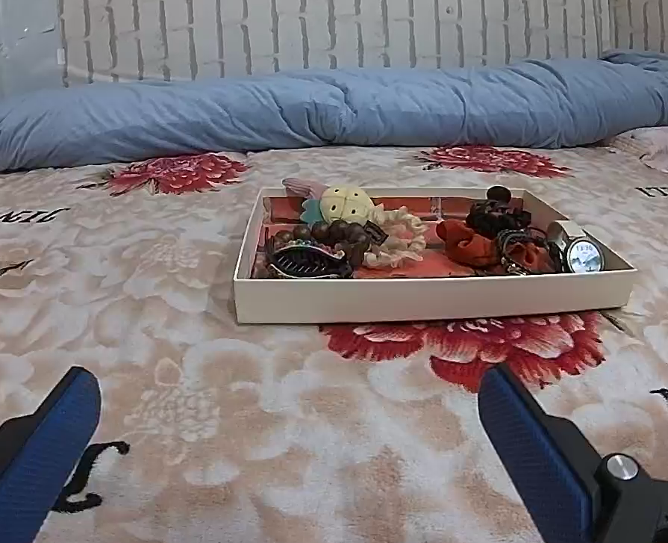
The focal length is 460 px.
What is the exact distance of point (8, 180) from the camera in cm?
78.9

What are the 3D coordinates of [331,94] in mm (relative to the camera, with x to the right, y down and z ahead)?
(0, -365, 908)

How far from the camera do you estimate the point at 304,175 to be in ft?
2.323

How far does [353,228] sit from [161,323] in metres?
0.194

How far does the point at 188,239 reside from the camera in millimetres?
466

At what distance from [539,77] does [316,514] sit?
1101 millimetres

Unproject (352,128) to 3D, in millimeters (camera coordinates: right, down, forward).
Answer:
(41, -288, 901)

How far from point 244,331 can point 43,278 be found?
8.87 inches

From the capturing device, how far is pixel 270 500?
19.3cm

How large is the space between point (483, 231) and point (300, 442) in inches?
10.80

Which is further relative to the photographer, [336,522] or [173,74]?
[173,74]

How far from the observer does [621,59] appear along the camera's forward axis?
1084mm

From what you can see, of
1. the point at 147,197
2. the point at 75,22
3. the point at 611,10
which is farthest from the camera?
the point at 611,10

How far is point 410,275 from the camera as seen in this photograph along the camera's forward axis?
0.399 meters

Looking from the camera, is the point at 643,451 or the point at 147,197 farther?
the point at 147,197

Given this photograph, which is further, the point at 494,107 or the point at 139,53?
the point at 139,53

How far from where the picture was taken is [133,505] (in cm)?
18.0

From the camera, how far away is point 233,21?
45.65 inches

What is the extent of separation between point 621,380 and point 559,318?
8.9 centimetres

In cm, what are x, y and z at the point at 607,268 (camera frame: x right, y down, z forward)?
(25.8, 0.1, 37.8)

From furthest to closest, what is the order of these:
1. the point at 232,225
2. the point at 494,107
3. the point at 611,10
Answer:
1. the point at 611,10
2. the point at 494,107
3. the point at 232,225

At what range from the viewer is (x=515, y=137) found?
3.057 ft

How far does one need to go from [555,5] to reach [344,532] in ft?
5.353
